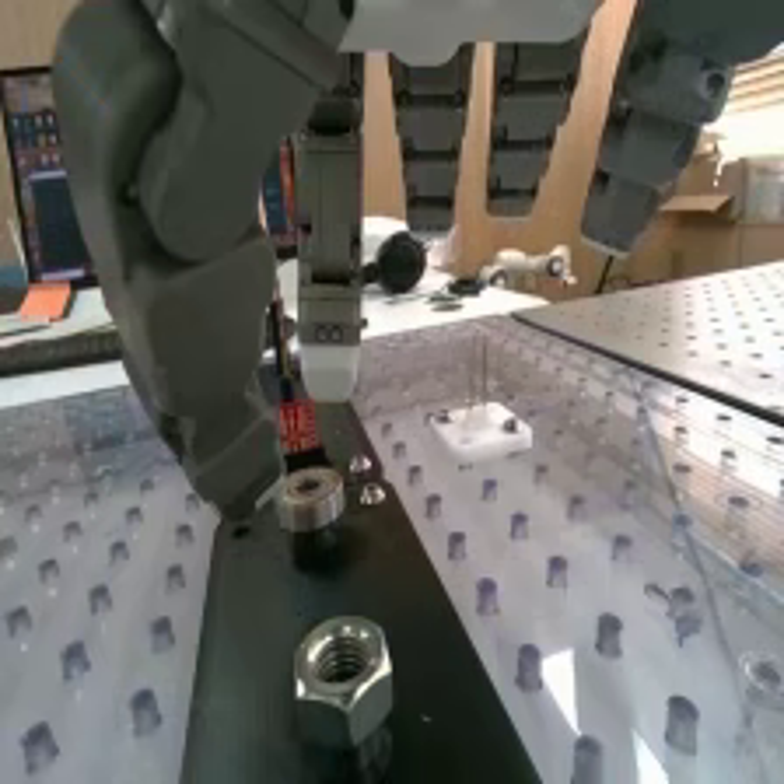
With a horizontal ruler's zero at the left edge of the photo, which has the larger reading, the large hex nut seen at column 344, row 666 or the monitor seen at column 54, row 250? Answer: The large hex nut.
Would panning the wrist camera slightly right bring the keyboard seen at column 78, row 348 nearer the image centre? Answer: No.
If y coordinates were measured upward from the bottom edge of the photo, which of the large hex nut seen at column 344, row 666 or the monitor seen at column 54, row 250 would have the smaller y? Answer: The large hex nut.
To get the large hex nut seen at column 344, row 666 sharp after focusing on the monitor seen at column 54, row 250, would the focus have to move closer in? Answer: Yes.
